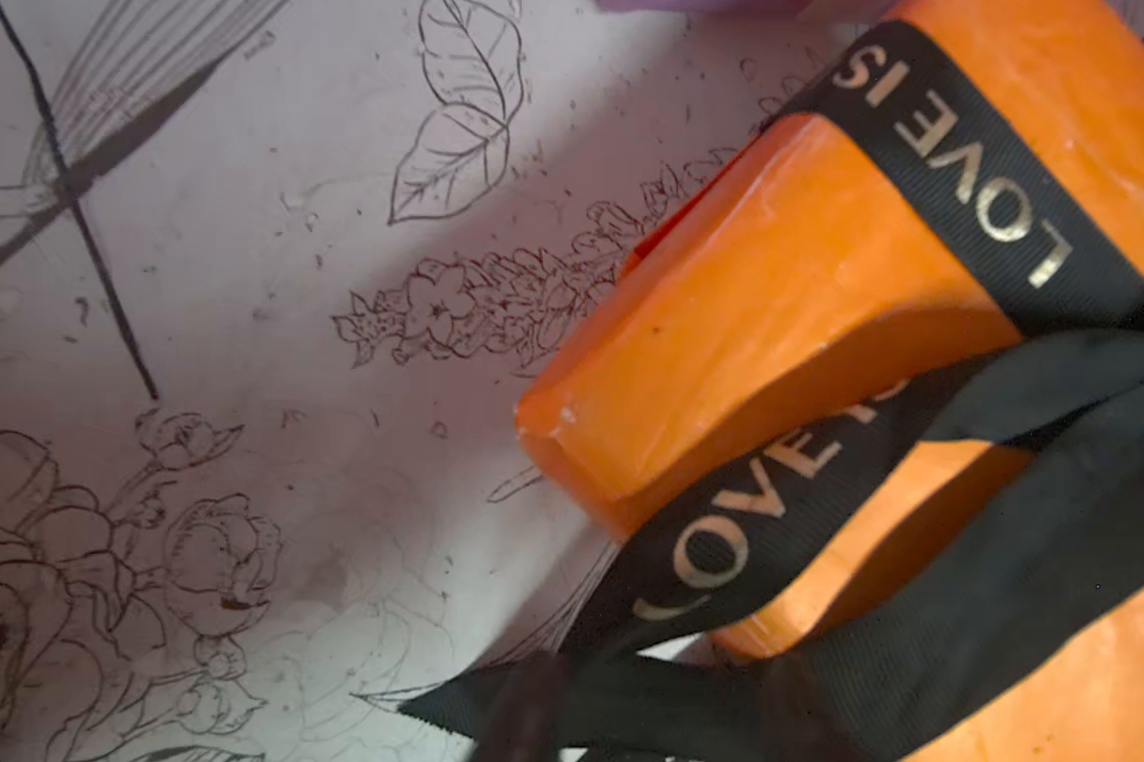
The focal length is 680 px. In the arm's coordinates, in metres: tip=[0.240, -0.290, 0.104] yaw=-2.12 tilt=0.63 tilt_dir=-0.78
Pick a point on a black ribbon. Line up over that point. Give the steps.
Black ribbon: pixel (1092, 387)
Where the gripper would land: (657, 666)
Offset right in the image ~ 0.070 m
Offset up in the image ~ 0.041 m
Image right, in the arm's axes = (cos(yaw), sin(yaw)) = (cos(-2.12), sin(-2.12)) = (-0.522, -0.853)
Image up, in the arm's axes = (-sin(yaw), cos(yaw)) = (0.853, -0.522)
Move = offset right * image right + offset up * image up = 0.070 * (-0.522, -0.853) + 0.041 * (0.853, -0.522) = (-0.002, -0.081) m
Goal = tip + move = (0.240, -0.290) + (-0.002, -0.081) = (0.238, -0.371) m
Length of the move = sqrt((-0.002)**2 + (-0.081)**2) = 0.081 m
Lined up before moving (within 0.02 m)? 0.081 >= 0.02, so no
